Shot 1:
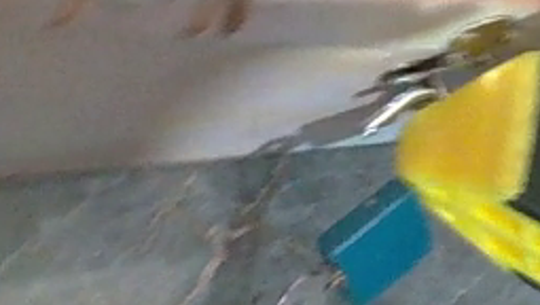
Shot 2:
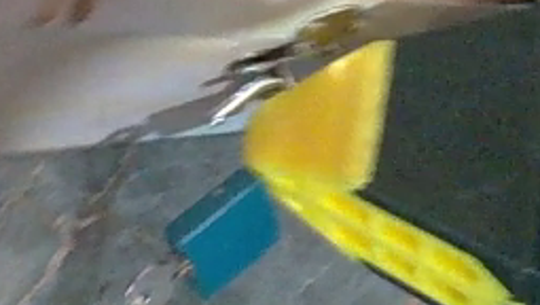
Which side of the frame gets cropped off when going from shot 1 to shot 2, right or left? Left.
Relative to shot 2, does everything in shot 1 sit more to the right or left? Right.
